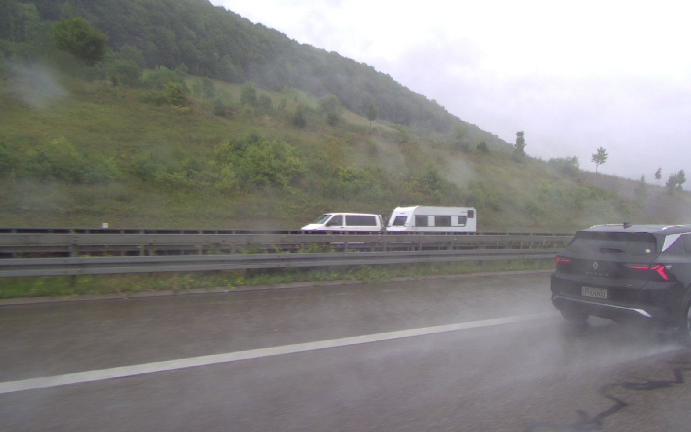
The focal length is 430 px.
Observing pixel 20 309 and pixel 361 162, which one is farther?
pixel 361 162

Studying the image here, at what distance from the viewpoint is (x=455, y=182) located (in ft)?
165

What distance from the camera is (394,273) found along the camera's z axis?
1162 centimetres

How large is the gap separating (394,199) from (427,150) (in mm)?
24904

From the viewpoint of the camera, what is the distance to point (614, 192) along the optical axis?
212ft

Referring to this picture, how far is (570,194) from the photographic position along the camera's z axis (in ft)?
196

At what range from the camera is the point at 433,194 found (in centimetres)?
4421

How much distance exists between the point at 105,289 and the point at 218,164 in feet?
99.8

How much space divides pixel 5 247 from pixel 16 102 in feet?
130

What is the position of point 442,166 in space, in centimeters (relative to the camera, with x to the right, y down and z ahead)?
(1331, -645, 5865)

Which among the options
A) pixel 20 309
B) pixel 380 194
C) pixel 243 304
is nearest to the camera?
pixel 20 309

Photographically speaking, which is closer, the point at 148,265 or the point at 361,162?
the point at 148,265

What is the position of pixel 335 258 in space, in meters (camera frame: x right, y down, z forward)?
(-0.24, 1.01, 10.78)

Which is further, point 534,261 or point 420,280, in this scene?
point 420,280

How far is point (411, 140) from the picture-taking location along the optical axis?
6531 cm

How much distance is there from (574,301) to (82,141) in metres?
41.0

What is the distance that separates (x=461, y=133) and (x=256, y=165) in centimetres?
4901

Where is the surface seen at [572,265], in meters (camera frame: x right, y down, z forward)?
(2.41, 0.51, 4.44)

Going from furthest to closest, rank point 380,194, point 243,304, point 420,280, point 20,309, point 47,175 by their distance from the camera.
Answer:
point 380,194 → point 47,175 → point 420,280 → point 243,304 → point 20,309

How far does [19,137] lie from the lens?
3495 centimetres

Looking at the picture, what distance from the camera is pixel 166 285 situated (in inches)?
356

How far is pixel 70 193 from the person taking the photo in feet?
94.8

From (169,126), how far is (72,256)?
132ft
